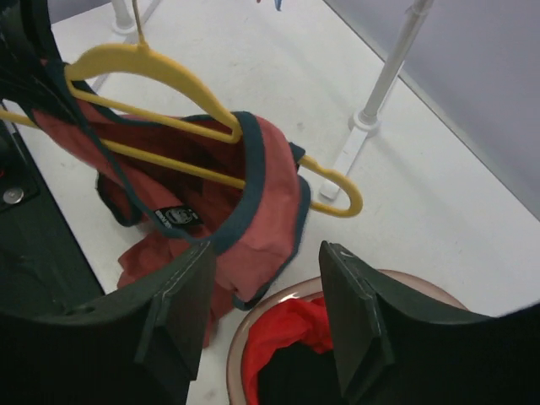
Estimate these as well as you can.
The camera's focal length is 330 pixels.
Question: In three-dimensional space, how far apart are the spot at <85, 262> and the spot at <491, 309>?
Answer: approx. 66.5 cm

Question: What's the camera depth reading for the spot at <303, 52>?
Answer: approx. 71.7 cm

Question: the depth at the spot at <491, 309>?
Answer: approx. 54.7 cm

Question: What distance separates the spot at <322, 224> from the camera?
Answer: approx. 57.5 cm

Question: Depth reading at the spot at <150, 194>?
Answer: approx. 33.4 cm

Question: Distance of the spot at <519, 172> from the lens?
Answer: approx. 64.2 cm

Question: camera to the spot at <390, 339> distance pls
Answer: approx. 6.8 cm

